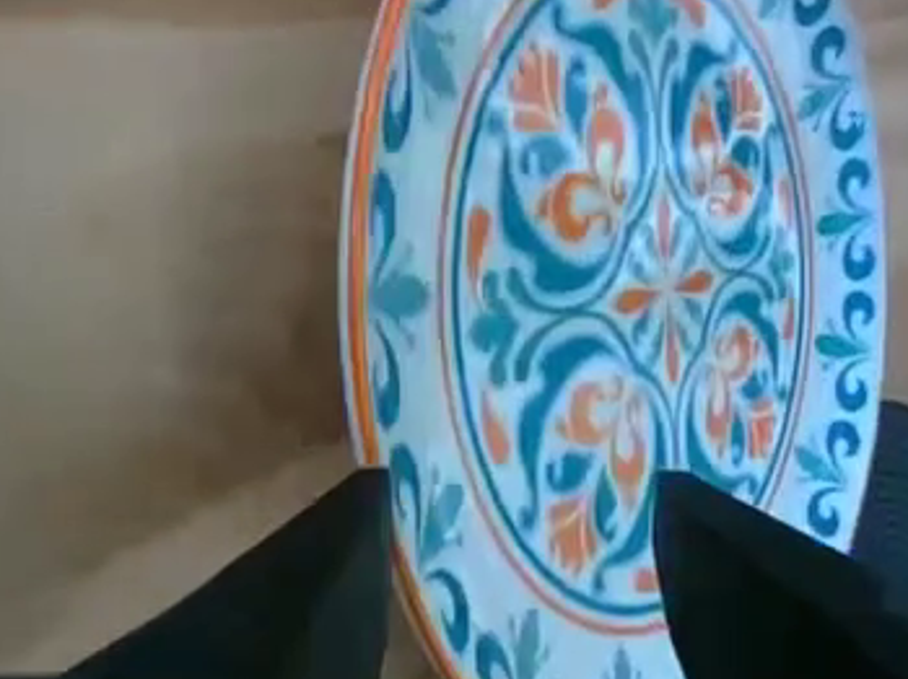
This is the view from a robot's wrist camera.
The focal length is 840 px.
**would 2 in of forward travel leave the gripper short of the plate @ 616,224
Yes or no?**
yes

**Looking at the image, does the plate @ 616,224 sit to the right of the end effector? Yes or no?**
yes

